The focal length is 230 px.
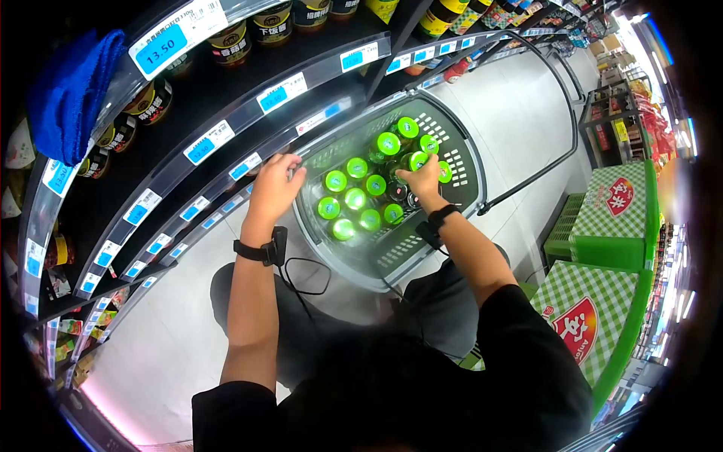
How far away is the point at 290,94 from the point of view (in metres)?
0.315

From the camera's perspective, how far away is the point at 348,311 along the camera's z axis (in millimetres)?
848

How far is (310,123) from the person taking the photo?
51.5 centimetres

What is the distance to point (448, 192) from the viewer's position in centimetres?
70.1

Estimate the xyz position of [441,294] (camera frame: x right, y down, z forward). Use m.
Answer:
(0.234, 0.216, 0.565)

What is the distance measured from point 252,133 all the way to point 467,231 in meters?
0.421

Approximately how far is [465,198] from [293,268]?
66.5cm

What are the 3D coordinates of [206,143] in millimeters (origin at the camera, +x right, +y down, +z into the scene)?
(-219, -104, 276)

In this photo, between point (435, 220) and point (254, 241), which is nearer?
point (254, 241)

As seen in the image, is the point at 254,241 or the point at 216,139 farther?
the point at 254,241

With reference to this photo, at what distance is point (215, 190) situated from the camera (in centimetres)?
46.9

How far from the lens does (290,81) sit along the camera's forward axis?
11.64 inches

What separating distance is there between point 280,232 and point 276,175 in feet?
0.340

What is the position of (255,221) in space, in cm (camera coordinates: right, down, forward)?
(-15.5, 1.2, 33.6)

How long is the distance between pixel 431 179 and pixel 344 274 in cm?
28.4

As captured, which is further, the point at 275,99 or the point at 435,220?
the point at 435,220

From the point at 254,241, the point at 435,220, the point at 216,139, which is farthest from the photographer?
the point at 435,220

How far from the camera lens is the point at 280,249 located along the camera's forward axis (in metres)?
0.396

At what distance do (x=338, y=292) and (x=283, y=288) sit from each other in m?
0.438

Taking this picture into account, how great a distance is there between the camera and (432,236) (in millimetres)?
479

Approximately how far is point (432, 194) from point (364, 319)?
24.28 inches

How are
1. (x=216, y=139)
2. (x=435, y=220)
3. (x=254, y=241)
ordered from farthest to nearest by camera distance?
(x=435, y=220) → (x=254, y=241) → (x=216, y=139)

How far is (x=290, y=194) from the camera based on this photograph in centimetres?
36.7
